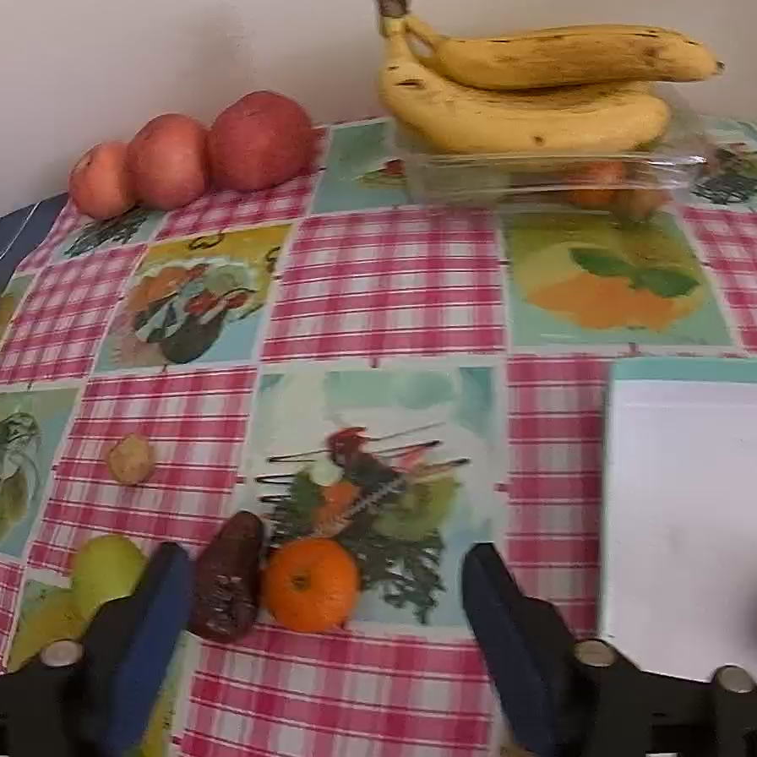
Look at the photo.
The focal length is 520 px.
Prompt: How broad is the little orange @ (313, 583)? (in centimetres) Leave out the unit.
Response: 3.6

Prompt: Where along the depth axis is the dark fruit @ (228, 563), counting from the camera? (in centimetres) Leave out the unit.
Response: 19.5

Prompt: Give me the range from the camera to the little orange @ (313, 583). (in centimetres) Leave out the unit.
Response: 17.9

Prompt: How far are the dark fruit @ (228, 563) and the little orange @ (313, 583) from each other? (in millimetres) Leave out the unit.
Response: 37

